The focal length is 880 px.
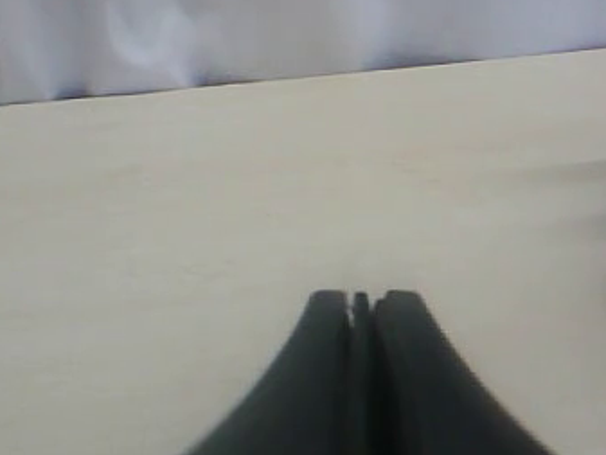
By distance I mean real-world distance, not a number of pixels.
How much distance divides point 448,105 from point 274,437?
0.589 meters

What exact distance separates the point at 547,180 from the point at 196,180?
0.224 m

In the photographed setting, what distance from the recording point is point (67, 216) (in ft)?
1.821

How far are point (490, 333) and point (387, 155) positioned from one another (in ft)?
0.636

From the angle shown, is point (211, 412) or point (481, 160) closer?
point (211, 412)

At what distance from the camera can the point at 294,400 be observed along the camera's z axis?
0.088 m

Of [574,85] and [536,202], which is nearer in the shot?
[536,202]

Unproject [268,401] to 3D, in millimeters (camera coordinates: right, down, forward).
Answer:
(-3, 17, 88)

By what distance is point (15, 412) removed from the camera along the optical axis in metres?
0.415

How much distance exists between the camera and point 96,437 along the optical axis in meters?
0.395

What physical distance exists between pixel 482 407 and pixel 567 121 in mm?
557

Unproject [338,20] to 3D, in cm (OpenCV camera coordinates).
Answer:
(2.8, -16.4, 69.1)

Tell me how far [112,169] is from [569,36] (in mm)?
388

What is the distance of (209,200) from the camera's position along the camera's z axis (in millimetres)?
557

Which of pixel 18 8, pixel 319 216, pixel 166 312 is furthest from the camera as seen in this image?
pixel 18 8

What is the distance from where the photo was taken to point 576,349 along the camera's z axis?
411 mm

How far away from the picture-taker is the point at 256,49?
700mm

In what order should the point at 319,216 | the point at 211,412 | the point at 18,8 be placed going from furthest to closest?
1. the point at 18,8
2. the point at 319,216
3. the point at 211,412

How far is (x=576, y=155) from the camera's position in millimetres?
570

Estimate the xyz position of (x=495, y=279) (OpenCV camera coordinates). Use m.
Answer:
(0.101, 0.028, 0.462)

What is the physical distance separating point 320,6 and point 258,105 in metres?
0.094

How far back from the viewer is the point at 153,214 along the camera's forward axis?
1.798 feet

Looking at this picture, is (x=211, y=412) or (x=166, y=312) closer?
(x=211, y=412)
